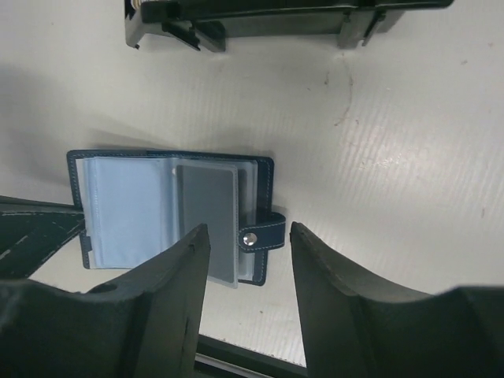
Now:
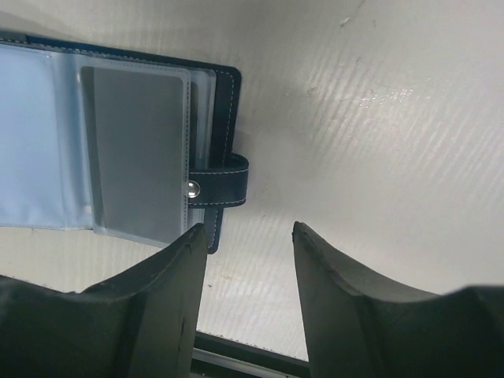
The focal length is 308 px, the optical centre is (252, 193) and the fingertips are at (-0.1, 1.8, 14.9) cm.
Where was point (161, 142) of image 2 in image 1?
[223, 208]
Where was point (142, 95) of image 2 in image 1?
[212, 180]
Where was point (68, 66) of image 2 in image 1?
[168, 166]
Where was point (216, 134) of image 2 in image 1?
[260, 201]
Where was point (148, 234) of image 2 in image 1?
[214, 273]
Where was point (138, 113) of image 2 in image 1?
[209, 191]
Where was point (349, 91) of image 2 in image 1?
[347, 164]
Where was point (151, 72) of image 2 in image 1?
[217, 165]
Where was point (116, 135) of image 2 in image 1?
[195, 206]
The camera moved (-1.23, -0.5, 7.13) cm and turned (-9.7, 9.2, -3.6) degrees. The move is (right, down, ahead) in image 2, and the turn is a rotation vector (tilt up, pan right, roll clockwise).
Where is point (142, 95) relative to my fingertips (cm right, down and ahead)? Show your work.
In image 1: (212, 180)
Lens distortion: small
Without the rotation = (212, 180) rotated by (9.7, -9.2, 3.6) degrees = (161, 121)
Shift in y = 121 − 95 = 26 px
Pixels from centre = 121 − 193 = -72 px
Depth = (focal length × move down − pixels from centre × move ahead) ÷ shift = (308 × (-0.5) − (-72) × 7.13) ÷ 26 = (-154 − (-513.36)) ÷ 26 = 359.36 ÷ 26 = 13.8 cm
Right of the camera = (x − centre x) × depth ÷ focal length = (142 − 252) × 13.8 ÷ 308 = -4.9 cm
Down from the camera = (y − centre y) × depth ÷ focal length = (95 − 193) × 13.8 ÷ 308 = -4.4 cm
From the fingertips = (right, down, depth) − fingertips = (-4.9, -4.4, 13.8) − (-0.1, 1.8, 14.9) = (-4.8, -6.2, -1.1) cm
Would closing now pinch that exact spot? no
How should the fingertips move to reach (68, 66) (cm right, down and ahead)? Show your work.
In image 1: (168, 166)
Lens distortion: small
Without the rotation = (168, 166) rotated by (9.7, -9.2, 3.6) degrees = (112, 101)
Shift in x = 112 − 68 = 44 px
Pixels from centre = 112 − 252 = -140 px
Depth = (focal length × move right − pixels from centre × move ahead) ÷ shift = (308 × (-1.23) − (-140) × 7.13) ÷ 44 = (-378.84 − (-998.2)) ÷ 44 = 619.36 ÷ 44 = 14.1 cm
Right of the camera ≈ -8.6 cm
Down from the camera ≈ -5.9 cm
From the fingertips = (right, down, depth) − fingertips = (-8.6, -5.9, 14.1) − (-0.1, 1.8, 14.9) = (-8.5, -7.7, -0.8) cm
Would closing now pinch that exact spot? no
